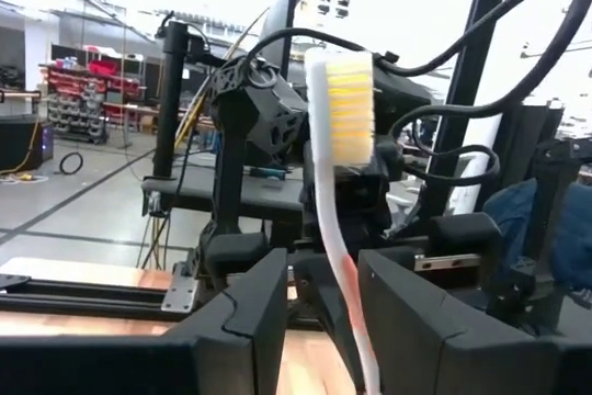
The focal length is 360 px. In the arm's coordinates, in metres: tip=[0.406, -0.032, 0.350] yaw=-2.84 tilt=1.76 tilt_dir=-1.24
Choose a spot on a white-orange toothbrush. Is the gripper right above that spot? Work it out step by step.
White-orange toothbrush: pixel (338, 133)
Where the gripper would land: (324, 262)
Offset right in the picture ≈ -0.004 m
Offset up in the picture ≈ -0.007 m (measured in the arm's xy plane; from this camera angle, the point appears above the landing spot)
Picture right, in the arm's axes = (cos(yaw), sin(yaw)) = (cos(-2.84), sin(-2.84)) = (-0.955, -0.297)
Picture up, in the arm's axes = (-sin(yaw), cos(yaw)) = (0.297, -0.955)
Move = offset right × picture right + offset up × picture up = -0.004 × (-0.955, -0.297) + (-0.007) × (0.297, -0.955) = (0.002, 0.008) m
Goal = tip + move = (0.406, -0.032) + (0.002, 0.008) = (0.408, -0.024) m
Distance to move = √(0.002² + 0.008²) = 0.008 m
Lined up (within 0.02 m)? 0.008 < 0.02, so yes
